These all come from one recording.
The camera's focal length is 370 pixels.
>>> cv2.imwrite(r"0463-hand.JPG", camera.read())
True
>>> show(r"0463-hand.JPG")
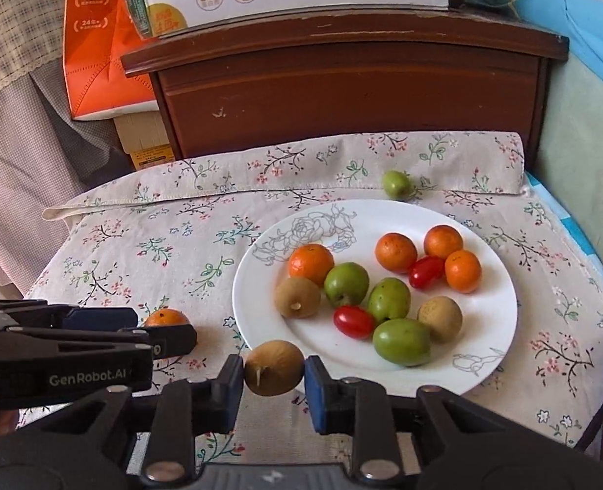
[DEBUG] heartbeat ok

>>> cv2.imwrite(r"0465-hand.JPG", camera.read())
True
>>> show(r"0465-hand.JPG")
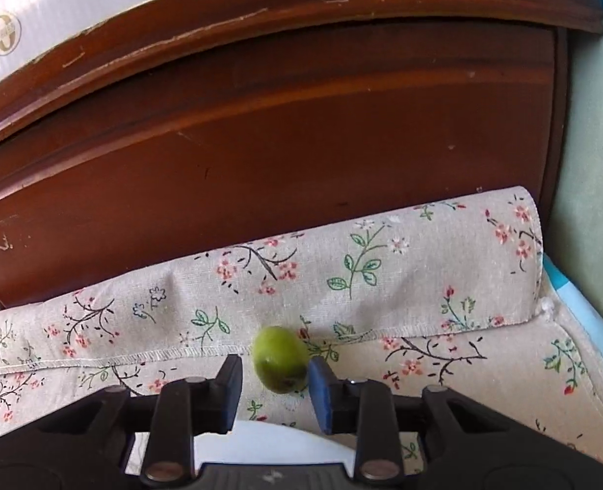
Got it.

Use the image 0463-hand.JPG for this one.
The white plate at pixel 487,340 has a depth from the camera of 205 millimeters.
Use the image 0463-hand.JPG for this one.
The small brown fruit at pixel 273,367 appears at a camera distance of 131 millimeters.
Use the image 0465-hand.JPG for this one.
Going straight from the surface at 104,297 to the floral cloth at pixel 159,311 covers 35 millimeters.
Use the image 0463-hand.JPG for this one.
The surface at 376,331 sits 207 millimeters from the camera.
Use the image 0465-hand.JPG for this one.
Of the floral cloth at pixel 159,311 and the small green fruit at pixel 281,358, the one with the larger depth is the floral cloth.
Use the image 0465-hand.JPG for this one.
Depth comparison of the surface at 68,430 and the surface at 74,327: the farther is the surface at 74,327.
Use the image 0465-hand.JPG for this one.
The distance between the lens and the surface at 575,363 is 146 millimeters.
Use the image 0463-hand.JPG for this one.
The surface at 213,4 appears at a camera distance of 342 millimeters.
